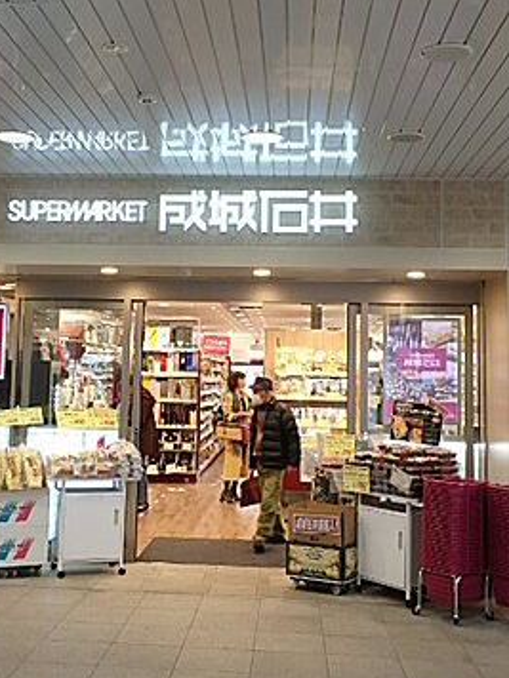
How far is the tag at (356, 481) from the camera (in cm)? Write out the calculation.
Opposite edges: (356, 464), (356, 494)
Physical size ≈ 22.1 cm
Apparent size = 494 − 464 = 30 px
Focal length ≈ 900 px
Distance from the camera = focal length × physical size / apparent size = 900 × 22.1 / 30 = 663.0 cm
